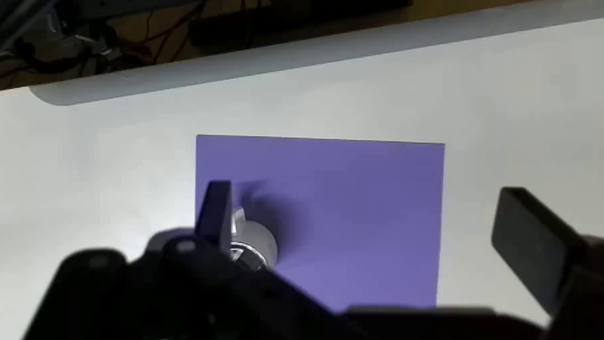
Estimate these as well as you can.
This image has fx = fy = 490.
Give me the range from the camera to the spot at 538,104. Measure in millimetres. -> It's 629 millimetres away.
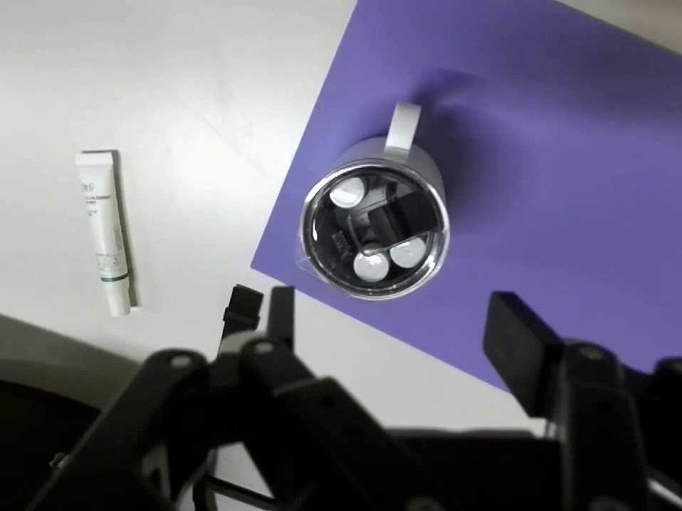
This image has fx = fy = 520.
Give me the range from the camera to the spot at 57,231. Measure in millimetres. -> It's 448 millimetres away.
